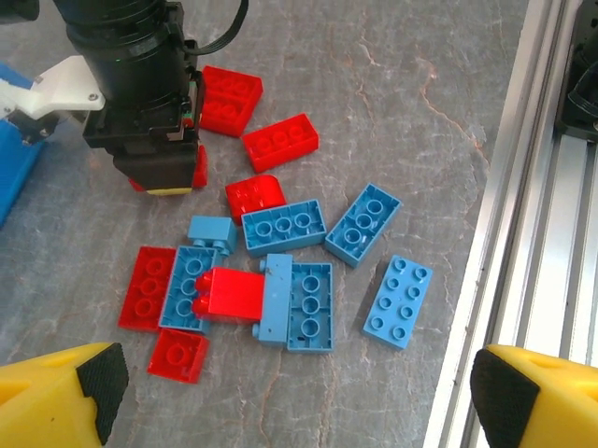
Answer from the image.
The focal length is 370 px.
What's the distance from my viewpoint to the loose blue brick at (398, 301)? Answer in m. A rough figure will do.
I'd say 0.27 meters.

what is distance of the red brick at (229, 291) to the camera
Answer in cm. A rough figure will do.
25 centimeters.

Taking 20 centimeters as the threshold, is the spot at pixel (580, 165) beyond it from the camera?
yes

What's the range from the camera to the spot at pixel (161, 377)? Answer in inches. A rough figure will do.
Looks like 11 inches.

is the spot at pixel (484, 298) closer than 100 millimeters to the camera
no

